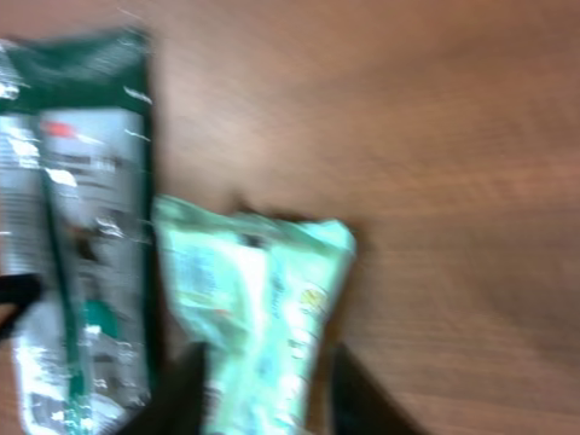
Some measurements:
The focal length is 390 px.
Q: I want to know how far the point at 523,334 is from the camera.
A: ~14.9 centimetres
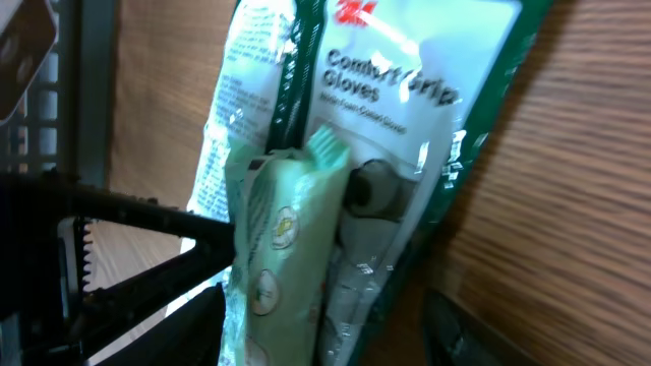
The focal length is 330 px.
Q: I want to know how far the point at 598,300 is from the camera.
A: ~7.9 centimetres
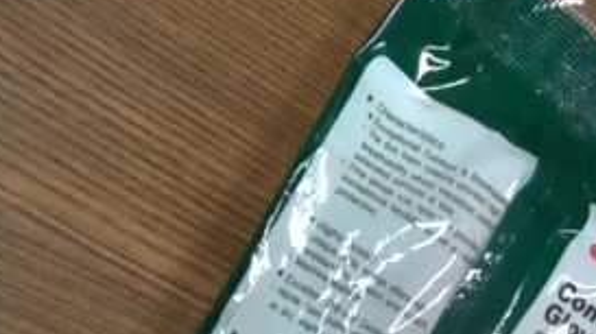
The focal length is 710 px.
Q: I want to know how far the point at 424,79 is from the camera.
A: ~18.7 centimetres
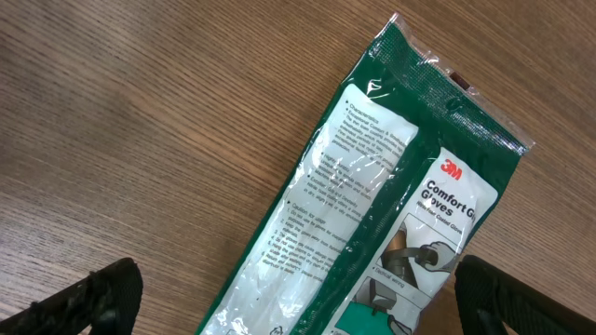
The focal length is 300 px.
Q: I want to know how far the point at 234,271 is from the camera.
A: ~17.5 centimetres
